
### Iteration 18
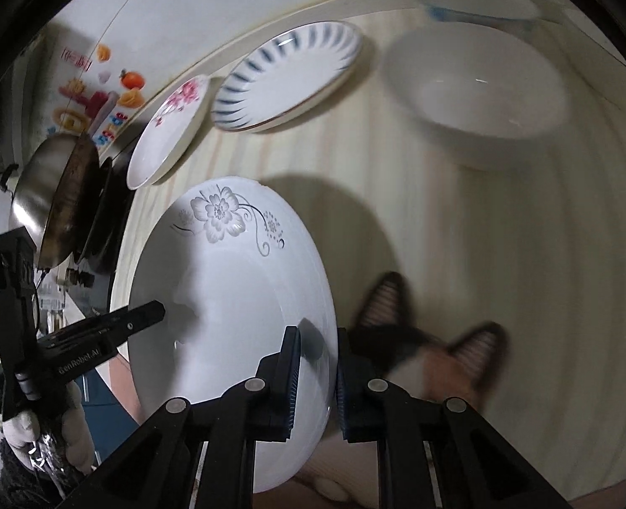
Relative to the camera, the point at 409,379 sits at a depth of 0.121 m.
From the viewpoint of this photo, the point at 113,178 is 0.372 m away.

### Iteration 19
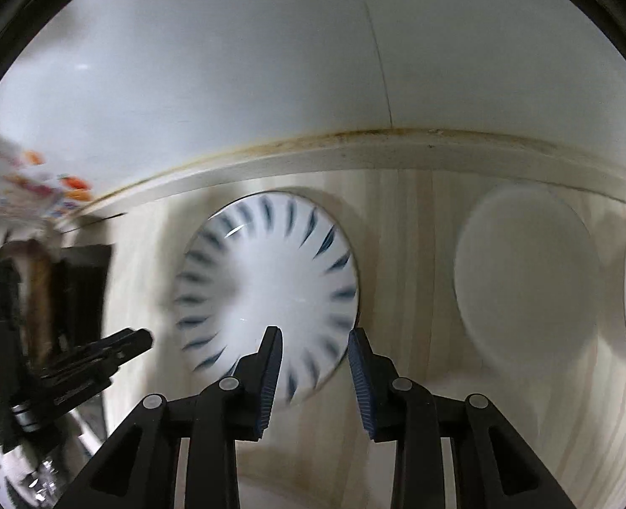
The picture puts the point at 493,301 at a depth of 0.153 m.
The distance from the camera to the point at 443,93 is 0.139 m.
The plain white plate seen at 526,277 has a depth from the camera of 0.146 m.

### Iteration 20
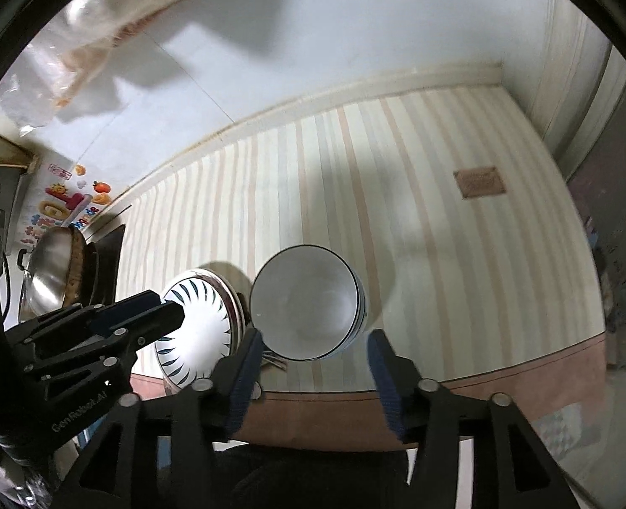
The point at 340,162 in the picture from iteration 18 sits 0.174 m from the camera.
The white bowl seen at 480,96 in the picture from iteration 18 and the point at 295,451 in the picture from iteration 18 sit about 0.244 m from each other.
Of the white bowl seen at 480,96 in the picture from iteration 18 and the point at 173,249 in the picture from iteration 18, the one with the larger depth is the point at 173,249 in the picture from iteration 18.
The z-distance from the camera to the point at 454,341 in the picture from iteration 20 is 0.267 m.
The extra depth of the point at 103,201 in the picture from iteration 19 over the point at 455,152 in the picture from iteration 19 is 0.154 m.
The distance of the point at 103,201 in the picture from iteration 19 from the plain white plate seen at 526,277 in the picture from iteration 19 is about 0.552 m.
